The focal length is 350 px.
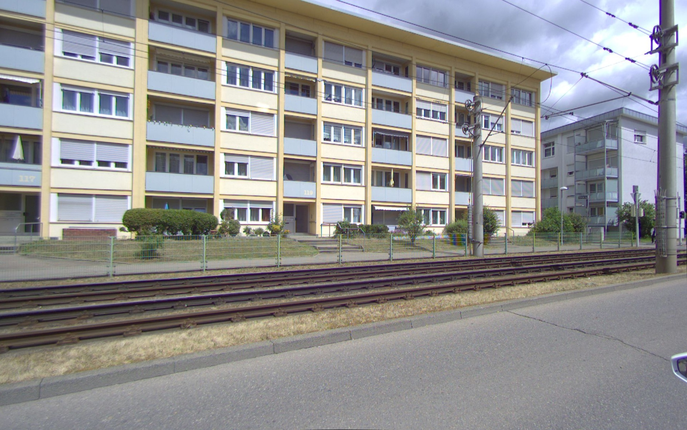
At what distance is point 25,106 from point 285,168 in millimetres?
13102

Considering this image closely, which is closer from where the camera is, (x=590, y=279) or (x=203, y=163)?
(x=590, y=279)

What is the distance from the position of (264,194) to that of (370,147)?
8.09 metres

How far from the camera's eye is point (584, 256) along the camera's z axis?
57.2 ft

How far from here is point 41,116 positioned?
55.6 ft

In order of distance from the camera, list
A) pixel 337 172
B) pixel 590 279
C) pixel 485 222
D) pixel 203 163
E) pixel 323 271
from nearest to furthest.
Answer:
pixel 590 279 → pixel 323 271 → pixel 203 163 → pixel 485 222 → pixel 337 172

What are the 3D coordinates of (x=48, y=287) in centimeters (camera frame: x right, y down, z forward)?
(-693, 156, 821)

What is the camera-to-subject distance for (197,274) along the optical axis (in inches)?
420

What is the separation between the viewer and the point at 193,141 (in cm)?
1986

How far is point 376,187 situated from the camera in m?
24.8

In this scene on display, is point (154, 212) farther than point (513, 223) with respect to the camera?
No

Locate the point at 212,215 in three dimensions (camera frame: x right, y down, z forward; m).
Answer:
(-7.06, -0.10, 18.57)

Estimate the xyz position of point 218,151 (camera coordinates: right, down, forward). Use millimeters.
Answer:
(-7458, -3691, 20508)

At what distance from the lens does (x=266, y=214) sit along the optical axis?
22206 mm

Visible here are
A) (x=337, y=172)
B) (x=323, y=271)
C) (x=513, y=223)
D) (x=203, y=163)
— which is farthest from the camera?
(x=513, y=223)

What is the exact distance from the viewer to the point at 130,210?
16658 millimetres

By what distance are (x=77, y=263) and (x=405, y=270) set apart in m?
11.0

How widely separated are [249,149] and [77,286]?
46.0ft

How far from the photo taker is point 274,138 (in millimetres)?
22002

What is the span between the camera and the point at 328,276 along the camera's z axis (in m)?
10.4

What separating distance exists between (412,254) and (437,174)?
44.6ft

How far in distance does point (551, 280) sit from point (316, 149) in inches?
651
